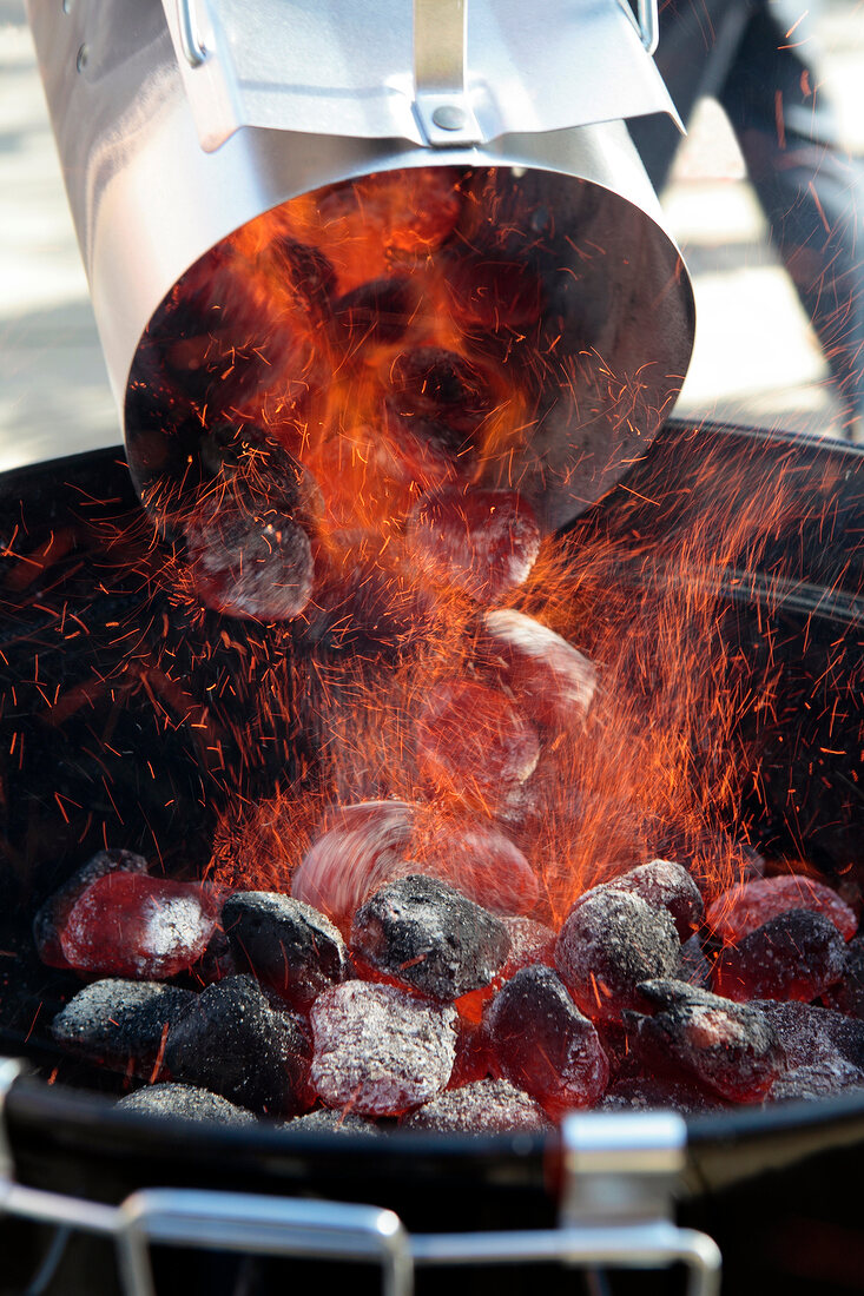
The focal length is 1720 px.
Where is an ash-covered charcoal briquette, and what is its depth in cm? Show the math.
Position in the image: (139, 927)
Edge pixels: (60, 937), (218, 916)
Span in the image = √((218 − 60)² + (937 − 916)²) = 159 px
Physical span ≈ 5.3 cm
Depth = focal length × physical span / span in the image = 1720 × 5.3 / 159 = 57.3 cm
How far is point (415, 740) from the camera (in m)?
0.66
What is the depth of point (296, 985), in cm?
53.5
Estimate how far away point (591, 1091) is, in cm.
50.1
